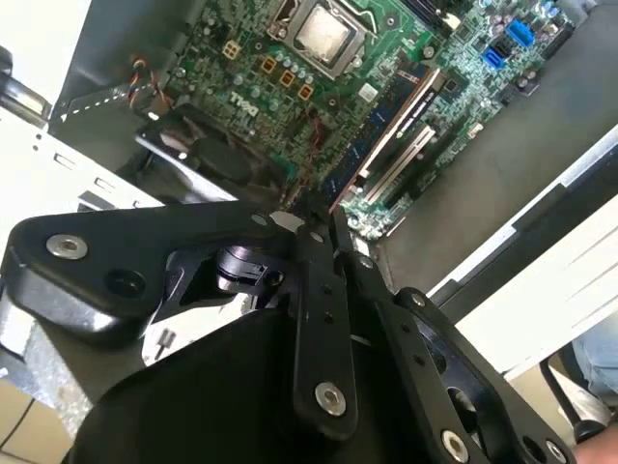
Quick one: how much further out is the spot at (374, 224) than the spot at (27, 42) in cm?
Around 20.0cm

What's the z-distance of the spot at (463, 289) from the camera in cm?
Around 22.8cm

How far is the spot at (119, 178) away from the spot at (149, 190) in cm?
Around 1.6cm

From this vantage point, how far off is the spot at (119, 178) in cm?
Around 20.1cm

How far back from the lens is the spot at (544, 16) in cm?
Around 29.0cm

